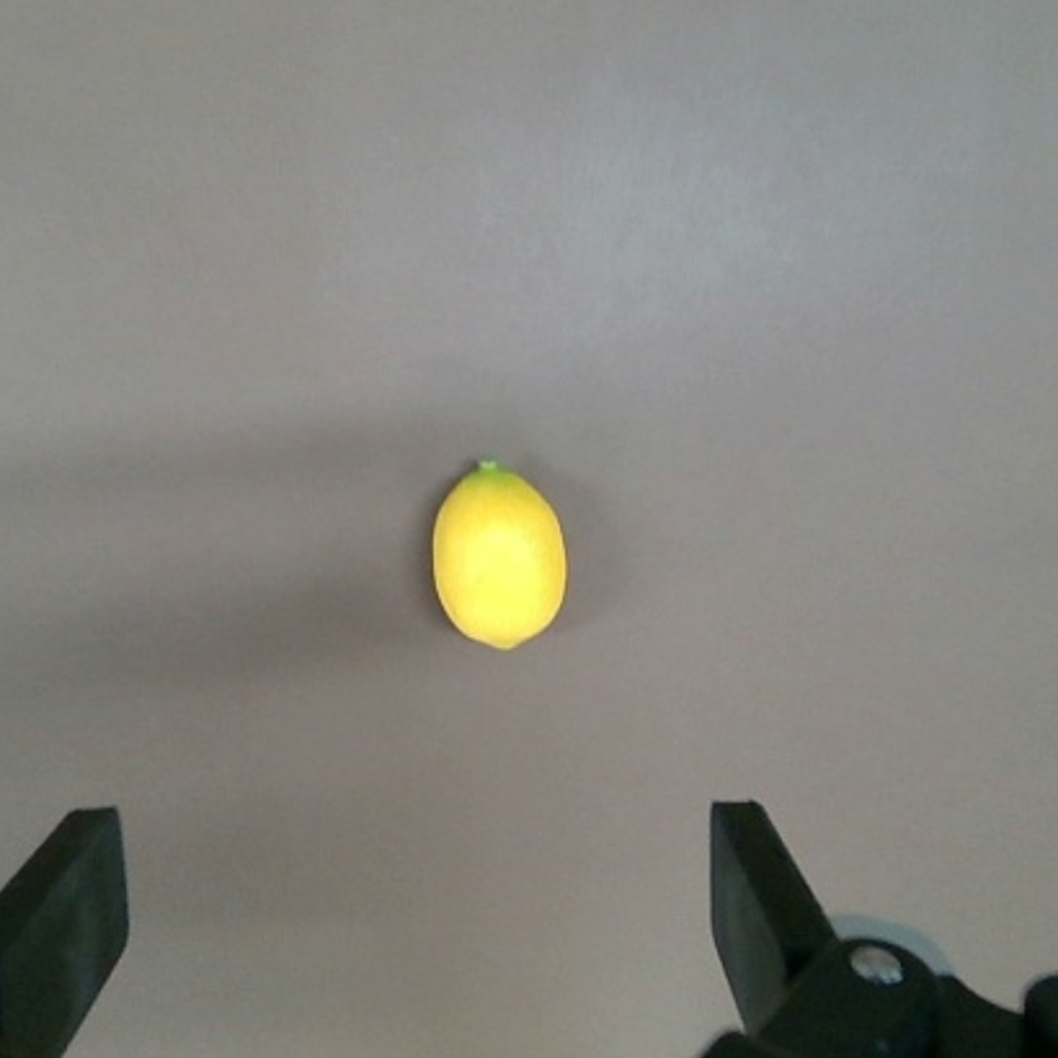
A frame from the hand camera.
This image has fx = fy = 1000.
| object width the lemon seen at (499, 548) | 2.4 inches |
